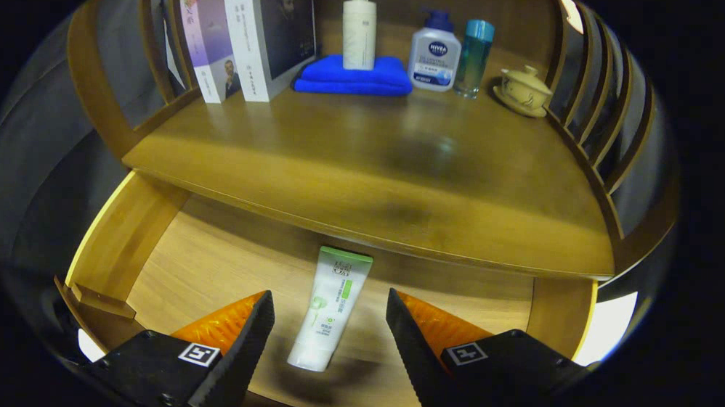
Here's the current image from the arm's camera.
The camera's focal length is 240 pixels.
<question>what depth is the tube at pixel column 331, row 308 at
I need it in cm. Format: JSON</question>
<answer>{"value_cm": 20.4}</answer>
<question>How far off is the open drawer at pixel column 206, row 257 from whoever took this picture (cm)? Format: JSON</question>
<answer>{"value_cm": 23.4}</answer>
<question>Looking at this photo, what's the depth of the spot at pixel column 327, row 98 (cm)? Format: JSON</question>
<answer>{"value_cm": 24.1}</answer>
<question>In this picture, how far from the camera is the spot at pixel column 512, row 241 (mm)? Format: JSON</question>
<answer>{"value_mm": 138}</answer>
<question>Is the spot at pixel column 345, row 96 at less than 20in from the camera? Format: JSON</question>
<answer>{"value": true}</answer>
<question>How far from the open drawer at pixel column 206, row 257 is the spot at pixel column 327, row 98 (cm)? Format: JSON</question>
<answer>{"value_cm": 25.9}</answer>
